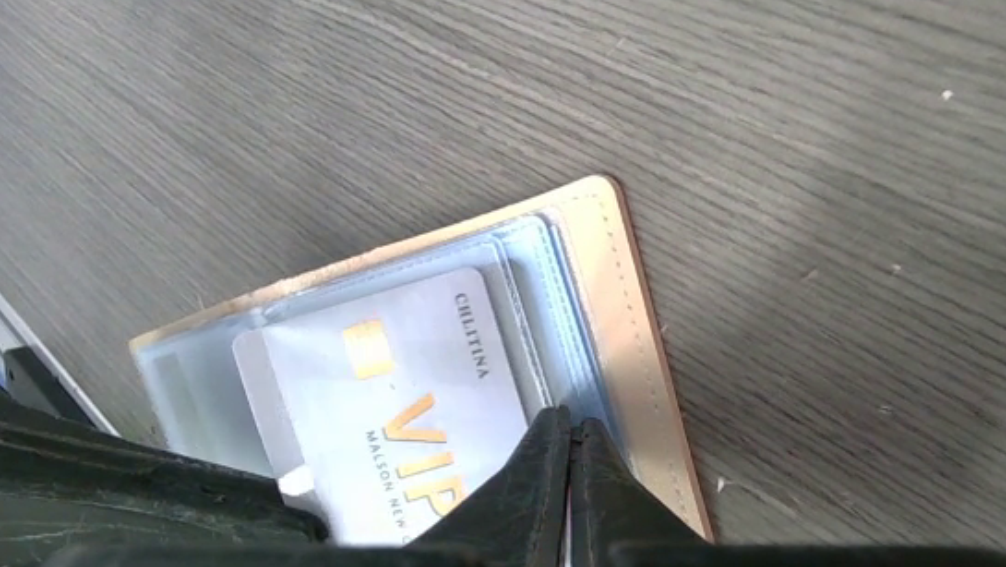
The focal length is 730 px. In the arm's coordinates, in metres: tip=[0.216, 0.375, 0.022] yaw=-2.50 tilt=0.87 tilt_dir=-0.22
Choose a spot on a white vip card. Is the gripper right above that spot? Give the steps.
White vip card: at (386, 429)
Where the gripper would land: (594, 420)
Gap right in the image ≈ -0.029 m
Gap up in the image ≈ 0.001 m
Image right, in the arm's axes = (cos(yaw), sin(yaw)) = (cos(-2.50), sin(-2.50)) = (-0.801, -0.598)
Image up, in the arm's axes = (-sin(yaw), cos(yaw)) = (0.598, -0.801)
Move = gap right * image right + gap up * image up = -0.029 * (-0.801, -0.598) + 0.001 * (0.598, -0.801) = (0.024, 0.017) m
New position = tip + move = (0.216, 0.375) + (0.024, 0.017) = (0.240, 0.392) m
Length of the move = sqrt(0.024^2 + 0.017^2) = 0.029 m
Lined up (within 0.02 m)? 0.029 >= 0.02, so no
